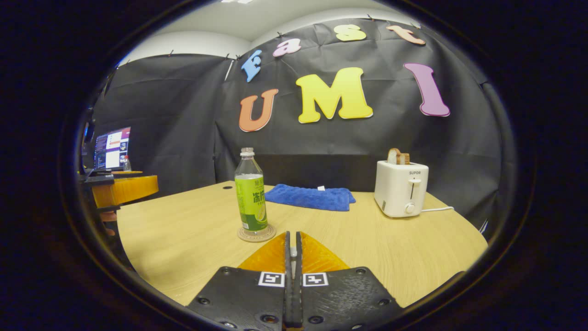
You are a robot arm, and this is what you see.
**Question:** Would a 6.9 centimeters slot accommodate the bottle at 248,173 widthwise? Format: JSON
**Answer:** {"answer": true}

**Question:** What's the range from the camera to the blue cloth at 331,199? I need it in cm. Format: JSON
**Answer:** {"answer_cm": 53}

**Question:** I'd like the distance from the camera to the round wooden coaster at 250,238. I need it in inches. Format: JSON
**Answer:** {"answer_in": 12}

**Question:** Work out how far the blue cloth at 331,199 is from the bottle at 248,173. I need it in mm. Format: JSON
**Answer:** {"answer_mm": 352}

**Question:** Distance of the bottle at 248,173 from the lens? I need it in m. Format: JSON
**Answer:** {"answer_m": 0.28}

